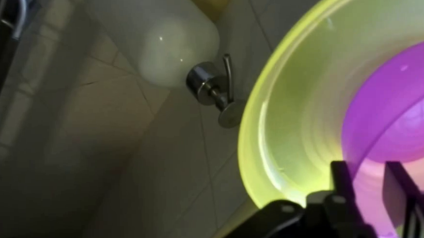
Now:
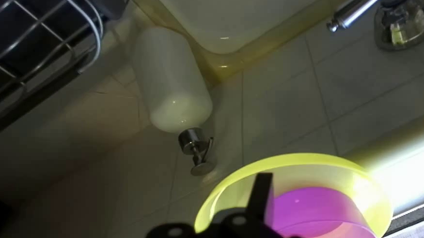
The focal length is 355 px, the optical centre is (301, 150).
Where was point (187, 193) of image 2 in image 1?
[227, 156]
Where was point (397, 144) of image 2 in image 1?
out of view
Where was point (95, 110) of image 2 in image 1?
[94, 108]
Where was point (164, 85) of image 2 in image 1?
[139, 20]
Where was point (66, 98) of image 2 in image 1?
[54, 105]
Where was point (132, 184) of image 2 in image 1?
[163, 176]
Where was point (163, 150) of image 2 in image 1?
[184, 122]
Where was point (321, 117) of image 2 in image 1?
out of view
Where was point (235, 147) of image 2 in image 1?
hidden
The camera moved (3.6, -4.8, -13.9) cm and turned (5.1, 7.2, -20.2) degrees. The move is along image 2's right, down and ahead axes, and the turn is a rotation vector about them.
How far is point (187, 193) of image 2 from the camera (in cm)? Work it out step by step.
In image 1: (227, 156)
Lens distortion: small
Without the rotation = (227, 156) rotated by (-5.1, -7.2, 20.2) degrees = (177, 153)
Parallax in y = 153 - 193 = -40 px
Pixels from centre = 153 - 150 = 3 px
Depth = (focal length * move down - pixels from centre * move ahead) / parallax = (355 * (-4.8) - 3 * (-13.9)) / (-40) = (-1704 - (-41.7)) / (-40) = -1662.3 / (-40) = 41.6 cm
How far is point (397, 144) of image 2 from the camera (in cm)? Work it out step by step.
In image 1: out of view, so can't triangulate
Depth ~ 31.1 cm
